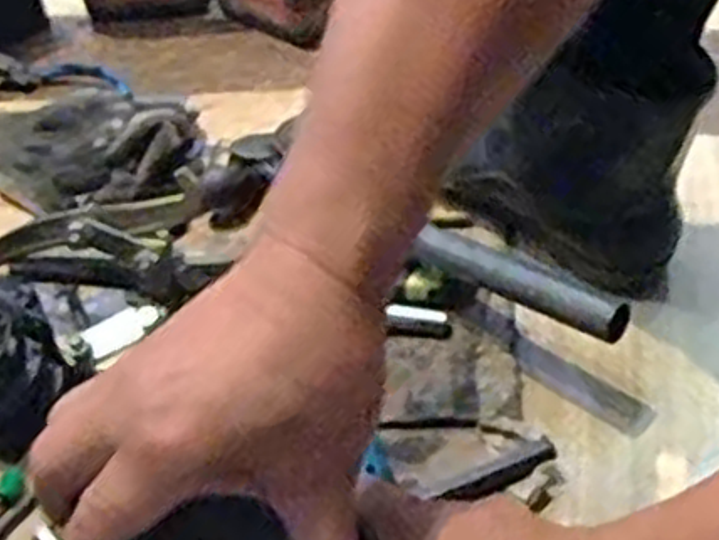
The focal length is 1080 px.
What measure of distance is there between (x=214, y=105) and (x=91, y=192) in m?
0.168

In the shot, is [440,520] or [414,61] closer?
[414,61]

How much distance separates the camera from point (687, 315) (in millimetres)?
706

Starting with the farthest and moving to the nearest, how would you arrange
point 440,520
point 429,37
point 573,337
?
point 573,337, point 440,520, point 429,37

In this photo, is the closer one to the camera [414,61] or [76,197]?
[414,61]

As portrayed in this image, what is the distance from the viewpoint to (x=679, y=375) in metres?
0.674

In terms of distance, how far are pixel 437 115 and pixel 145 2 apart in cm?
79.1

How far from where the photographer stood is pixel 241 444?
344mm

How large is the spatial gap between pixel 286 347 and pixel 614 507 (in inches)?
13.15

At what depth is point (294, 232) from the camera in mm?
349

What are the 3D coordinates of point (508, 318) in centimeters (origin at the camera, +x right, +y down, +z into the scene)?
(9.5, 3.1, 70.6)

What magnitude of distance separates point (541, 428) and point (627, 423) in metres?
0.054

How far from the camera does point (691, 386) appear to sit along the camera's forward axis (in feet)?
2.189

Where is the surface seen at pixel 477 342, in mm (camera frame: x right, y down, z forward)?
(74, 45, 694)

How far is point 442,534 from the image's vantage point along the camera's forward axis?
0.399 m

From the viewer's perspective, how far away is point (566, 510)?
61.7cm

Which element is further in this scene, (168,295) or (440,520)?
(168,295)

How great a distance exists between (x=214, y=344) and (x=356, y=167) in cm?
7.3

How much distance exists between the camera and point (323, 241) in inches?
13.63

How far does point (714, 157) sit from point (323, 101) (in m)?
0.536

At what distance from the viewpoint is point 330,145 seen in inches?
13.77

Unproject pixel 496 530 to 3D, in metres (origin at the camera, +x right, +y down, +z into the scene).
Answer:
(0.048, 0.092, 0.393)

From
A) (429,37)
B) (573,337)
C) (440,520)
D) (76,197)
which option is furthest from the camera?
(76,197)
